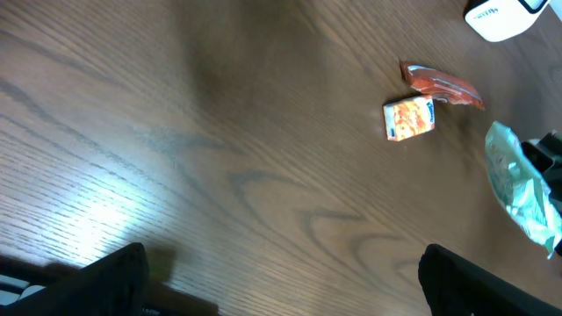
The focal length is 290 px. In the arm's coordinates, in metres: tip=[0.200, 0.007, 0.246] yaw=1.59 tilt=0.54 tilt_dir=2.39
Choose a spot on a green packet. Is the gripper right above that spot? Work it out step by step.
Green packet: pixel (522, 190)
Spot straight below the gripper: (196, 170)
Gap right in the image ~ 0.286 m
Gap up in the image ~ -0.009 m
Image right, in the arm's axes = (cos(yaw), sin(yaw)) = (cos(1.59), sin(1.59)) = (-0.019, 1.000)
Image up, in the arm's axes = (-sin(yaw), cos(yaw)) = (-1.000, -0.019)
Move = gap right * image right + gap up * image up = 0.286 * (-0.019, 1.000) + (-0.009) * (-1.000, -0.019) = (0.004, 0.286) m
Goal = tip + move = (0.200, 0.007) + (0.004, 0.286) = (0.204, 0.293) m
Length of the move = sqrt(0.004**2 + 0.286**2) = 0.286 m
Lined up (within 0.02 m)? 0.286 >= 0.02, so no
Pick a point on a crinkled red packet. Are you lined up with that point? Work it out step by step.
Crinkled red packet: pixel (435, 83)
Spot straight below the gripper: (196, 170)
Gap right in the image ~ 0.347 m
Gap up in the image ~ 0.122 m
Image right, in the arm's axes = (cos(yaw), sin(yaw)) = (cos(1.59), sin(1.59)) = (-0.019, 1.000)
Image up, in the arm's axes = (-sin(yaw), cos(yaw)) = (-1.000, -0.019)
Move = gap right * image right + gap up * image up = 0.347 * (-0.019, 1.000) + 0.122 * (-1.000, -0.019) = (-0.129, 0.345) m
Goal = tip + move = (0.200, 0.007) + (-0.129, 0.345) = (0.071, 0.352) m
Length of the move = sqrt((-0.129)**2 + 0.345**2) = 0.368 m
Lined up (within 0.02 m)? 0.368 >= 0.02, so no
